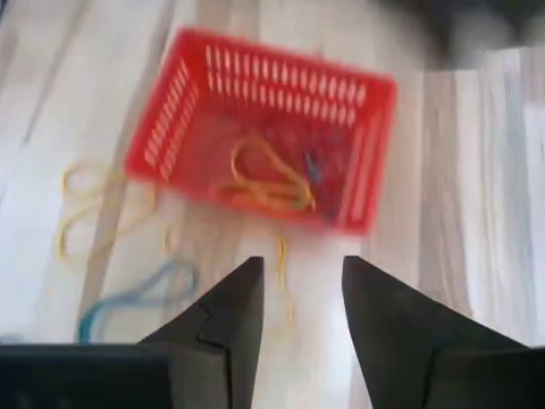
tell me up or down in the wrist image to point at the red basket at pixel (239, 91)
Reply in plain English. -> Shift up.
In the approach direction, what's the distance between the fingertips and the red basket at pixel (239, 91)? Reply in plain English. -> 200 mm ahead.
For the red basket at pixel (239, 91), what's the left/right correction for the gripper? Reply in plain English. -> 35 mm to the left or so.
